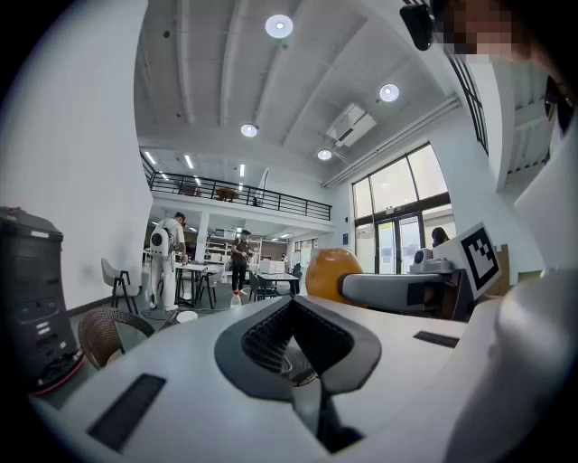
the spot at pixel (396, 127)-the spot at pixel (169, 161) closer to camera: The spot at pixel (396, 127).
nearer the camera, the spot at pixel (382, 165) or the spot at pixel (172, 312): The spot at pixel (172, 312).
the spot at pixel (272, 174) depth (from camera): 5.69 m.
